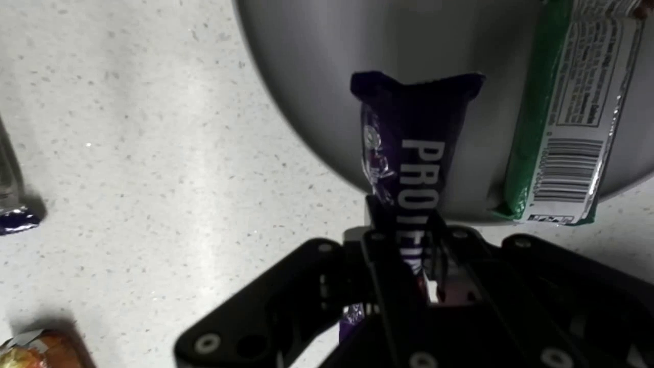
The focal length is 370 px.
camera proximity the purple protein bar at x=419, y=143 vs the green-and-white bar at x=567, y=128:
the purple protein bar
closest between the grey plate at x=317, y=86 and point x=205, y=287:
the grey plate at x=317, y=86
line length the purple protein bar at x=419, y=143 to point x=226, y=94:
110 millimeters
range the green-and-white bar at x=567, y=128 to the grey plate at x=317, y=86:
120 millimeters
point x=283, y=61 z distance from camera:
178 millimeters
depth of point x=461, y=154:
208 millimeters
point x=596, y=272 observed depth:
106 millimeters
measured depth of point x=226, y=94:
193 millimeters
